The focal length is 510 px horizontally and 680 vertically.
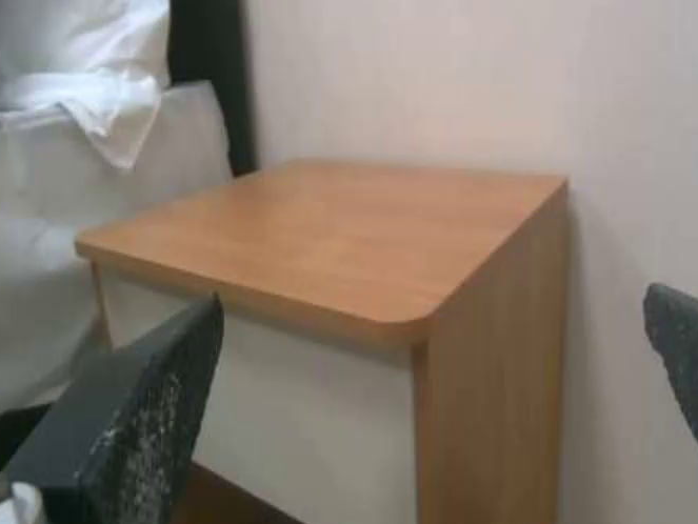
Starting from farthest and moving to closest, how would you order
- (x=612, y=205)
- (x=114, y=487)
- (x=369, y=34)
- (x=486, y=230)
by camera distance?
(x=369, y=34) > (x=612, y=205) > (x=486, y=230) > (x=114, y=487)

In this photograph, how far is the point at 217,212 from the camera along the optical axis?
0.55 metres

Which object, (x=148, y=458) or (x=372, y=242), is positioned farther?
(x=372, y=242)

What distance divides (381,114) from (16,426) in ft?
1.63

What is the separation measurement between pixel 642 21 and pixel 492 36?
5.95 inches

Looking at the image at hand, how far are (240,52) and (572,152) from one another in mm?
486

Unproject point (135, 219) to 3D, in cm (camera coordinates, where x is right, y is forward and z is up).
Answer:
(-22.3, 55.9, 3.3)

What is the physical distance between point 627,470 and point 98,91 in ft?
2.31

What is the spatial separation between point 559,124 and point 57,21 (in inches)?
23.54

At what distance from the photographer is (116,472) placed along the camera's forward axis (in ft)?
0.27

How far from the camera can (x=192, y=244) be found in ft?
1.54

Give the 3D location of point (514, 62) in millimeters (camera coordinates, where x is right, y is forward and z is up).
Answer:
(181, 553, 164)

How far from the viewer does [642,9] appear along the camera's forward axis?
47.0cm

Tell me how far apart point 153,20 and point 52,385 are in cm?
35.3

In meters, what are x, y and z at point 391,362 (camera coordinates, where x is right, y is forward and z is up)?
(0.028, 0.331, -0.049)

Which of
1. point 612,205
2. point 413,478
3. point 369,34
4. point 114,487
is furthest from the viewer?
point 369,34

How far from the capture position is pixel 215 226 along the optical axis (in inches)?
19.99

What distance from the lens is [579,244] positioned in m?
0.55

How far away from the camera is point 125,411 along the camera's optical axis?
86 mm

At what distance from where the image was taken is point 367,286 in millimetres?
352

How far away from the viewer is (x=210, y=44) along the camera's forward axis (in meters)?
0.76

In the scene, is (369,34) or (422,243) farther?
(369,34)

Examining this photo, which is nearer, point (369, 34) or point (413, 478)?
point (413, 478)
